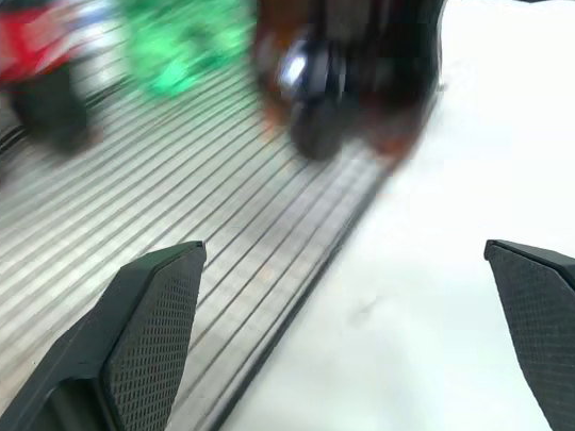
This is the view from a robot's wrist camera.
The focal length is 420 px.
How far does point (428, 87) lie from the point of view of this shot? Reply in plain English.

About 13 centimeters.

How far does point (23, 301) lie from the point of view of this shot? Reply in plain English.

About 21 centimeters.

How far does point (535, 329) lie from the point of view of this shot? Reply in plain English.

About 8 centimeters.

